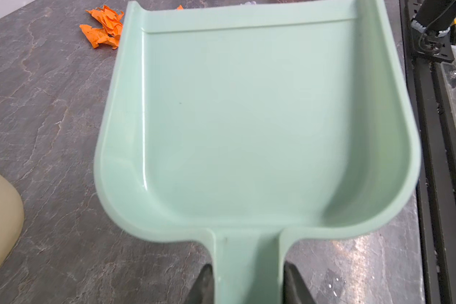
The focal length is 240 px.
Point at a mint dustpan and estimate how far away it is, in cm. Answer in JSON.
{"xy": [256, 148], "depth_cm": 12.6}
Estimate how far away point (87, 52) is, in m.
0.394
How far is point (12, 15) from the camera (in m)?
0.441
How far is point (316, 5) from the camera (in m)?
0.135
